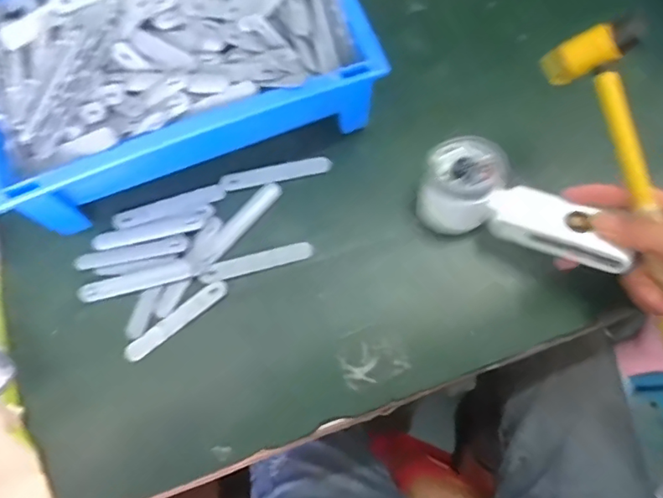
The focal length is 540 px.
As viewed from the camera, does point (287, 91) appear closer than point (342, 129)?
Yes

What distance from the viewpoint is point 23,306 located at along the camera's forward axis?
454 mm

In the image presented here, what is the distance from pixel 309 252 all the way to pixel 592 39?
0.858 feet

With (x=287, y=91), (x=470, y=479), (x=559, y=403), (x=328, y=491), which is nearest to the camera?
(x=287, y=91)

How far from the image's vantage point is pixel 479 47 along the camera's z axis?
1.713 feet

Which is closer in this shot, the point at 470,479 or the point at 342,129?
the point at 342,129

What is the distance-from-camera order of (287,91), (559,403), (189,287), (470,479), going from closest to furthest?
(287,91) → (189,287) → (559,403) → (470,479)

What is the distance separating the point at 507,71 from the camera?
1.668ft

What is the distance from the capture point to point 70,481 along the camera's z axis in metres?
0.409

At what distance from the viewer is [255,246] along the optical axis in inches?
18.21

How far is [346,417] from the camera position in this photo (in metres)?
0.413

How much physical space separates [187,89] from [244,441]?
0.272 m

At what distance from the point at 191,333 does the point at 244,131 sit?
17.9 cm

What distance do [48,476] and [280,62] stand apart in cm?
36.2

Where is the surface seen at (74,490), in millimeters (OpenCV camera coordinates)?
(-195, 184, 407)

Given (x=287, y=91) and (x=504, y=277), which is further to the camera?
(x=504, y=277)

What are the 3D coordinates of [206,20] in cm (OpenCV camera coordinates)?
(-9.5, -17.4, 42.6)

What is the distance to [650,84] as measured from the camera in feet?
1.643

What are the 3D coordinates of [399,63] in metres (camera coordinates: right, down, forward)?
(0.066, -0.178, 0.524)

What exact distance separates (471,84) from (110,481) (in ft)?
1.500

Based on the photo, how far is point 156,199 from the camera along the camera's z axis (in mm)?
475

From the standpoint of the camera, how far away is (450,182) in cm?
41.5

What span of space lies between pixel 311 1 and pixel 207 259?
0.226m
